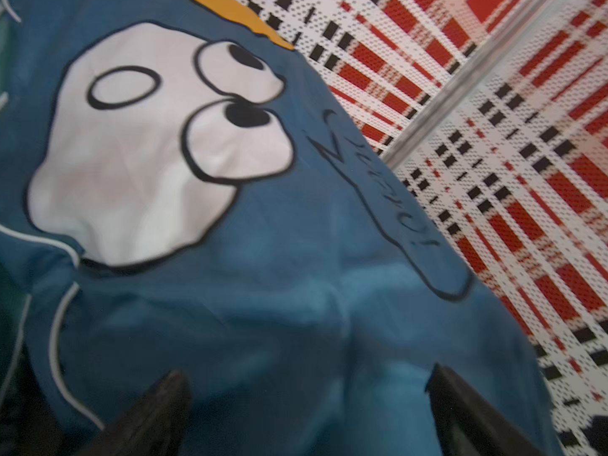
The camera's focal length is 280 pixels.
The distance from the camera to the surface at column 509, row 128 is 48.7 centimeters.
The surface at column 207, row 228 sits 12.9 centimeters from the camera.
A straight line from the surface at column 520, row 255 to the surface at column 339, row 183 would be 45.9 centimeters long.
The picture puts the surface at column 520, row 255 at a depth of 47.6 centimeters.
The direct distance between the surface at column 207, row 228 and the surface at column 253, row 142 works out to 5.6 centimeters.
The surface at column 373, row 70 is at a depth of 46.7 centimeters.
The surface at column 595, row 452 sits 40.8 centimeters from the camera.
